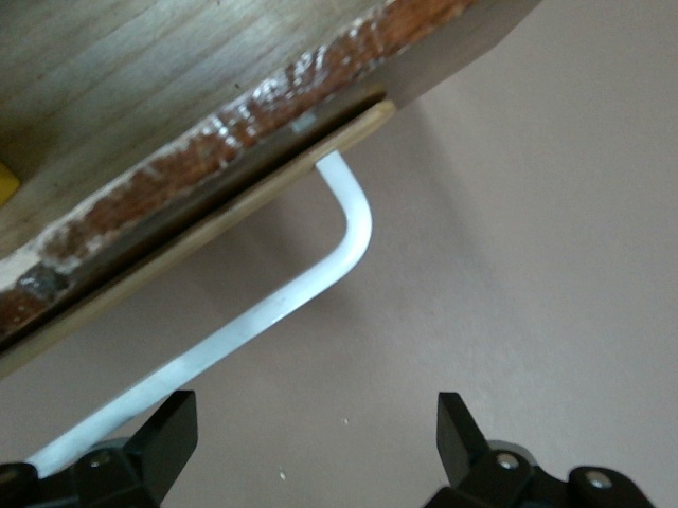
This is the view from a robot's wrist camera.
What about the handle at pixel (319, 275), within 4 inches of the jaw tips?
A: Yes B: No
=> A: Yes
